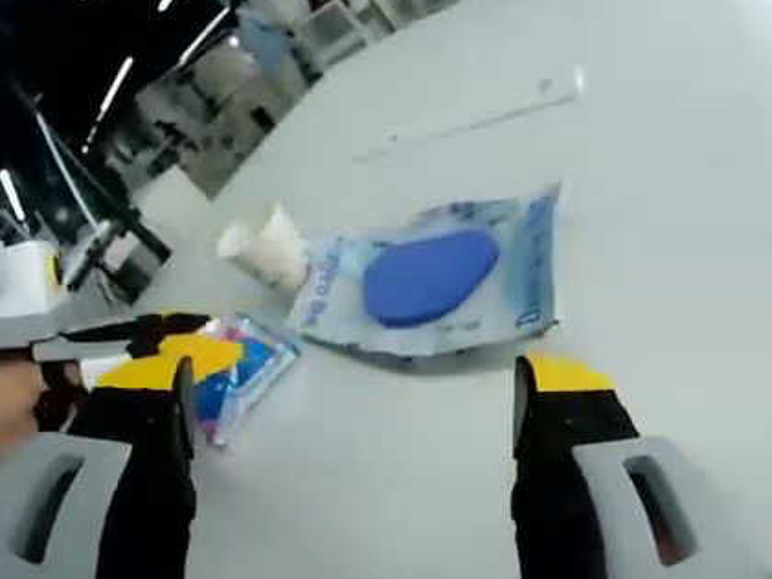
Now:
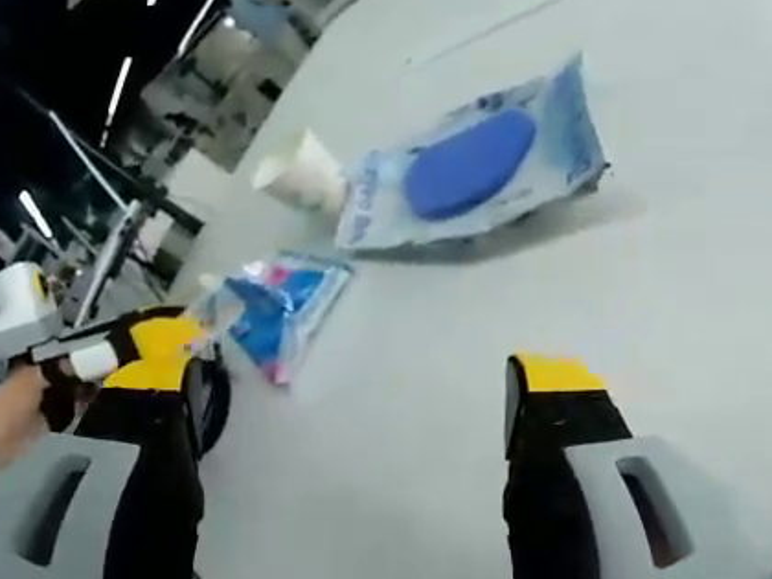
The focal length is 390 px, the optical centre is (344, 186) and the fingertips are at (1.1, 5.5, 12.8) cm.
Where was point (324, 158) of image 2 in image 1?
[289, 236]
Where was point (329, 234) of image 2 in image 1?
[285, 310]
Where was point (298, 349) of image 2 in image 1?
[238, 418]
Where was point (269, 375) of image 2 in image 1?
[207, 435]
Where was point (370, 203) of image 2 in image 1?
[327, 289]
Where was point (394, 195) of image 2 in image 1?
[351, 288]
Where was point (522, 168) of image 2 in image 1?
[477, 295]
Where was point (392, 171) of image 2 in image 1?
[354, 262]
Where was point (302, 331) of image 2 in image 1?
[243, 402]
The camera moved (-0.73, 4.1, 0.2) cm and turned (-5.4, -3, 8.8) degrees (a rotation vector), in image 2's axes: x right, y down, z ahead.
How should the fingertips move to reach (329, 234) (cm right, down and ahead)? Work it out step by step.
In image 1: (285, 310)
Lens distortion: too large to triangulate
Depth by eye ≈ 36.1 cm
Right of the camera = (x - centre x) * depth / focal length = (329 - 344) * 36.1 / 390 = -1.4 cm
Down from the camera = (y - centre y) * depth / focal length = (234 - 186) * 36.1 / 390 = 4.4 cm
Offset = (right, down, depth) - fingertips = (-1.4, 4.4, 36.1) - (1.1, 5.5, 12.8) = (-2.5, -1.1, 23.3) cm
Between the fingers? no
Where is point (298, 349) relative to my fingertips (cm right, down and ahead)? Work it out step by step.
In image 1: (238, 418)
Lens distortion: too large to triangulate
Depth by eye ≈ 27.1 cm
Right of the camera ≈ -3.4 cm
Down from the camera ≈ 12.2 cm
Offset = (right, down, depth) - fingertips = (-3.4, 12.2, 27.1) - (1.1, 5.5, 12.8) = (-4.5, 6.7, 14.3) cm
Between the fingers? no
